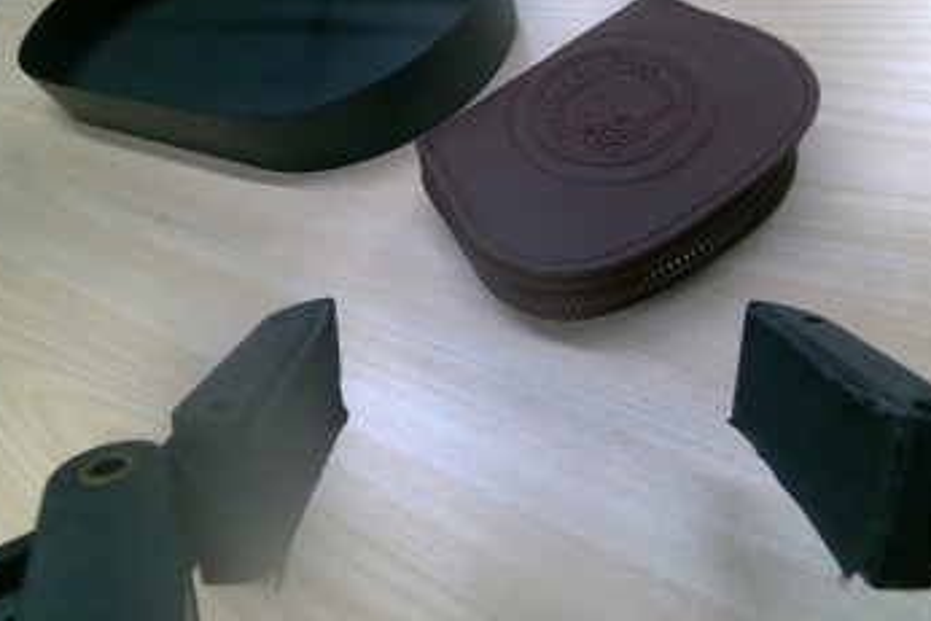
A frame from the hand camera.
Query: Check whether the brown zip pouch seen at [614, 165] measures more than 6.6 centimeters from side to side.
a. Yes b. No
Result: a
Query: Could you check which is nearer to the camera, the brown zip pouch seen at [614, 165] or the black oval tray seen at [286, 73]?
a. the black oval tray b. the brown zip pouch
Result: b
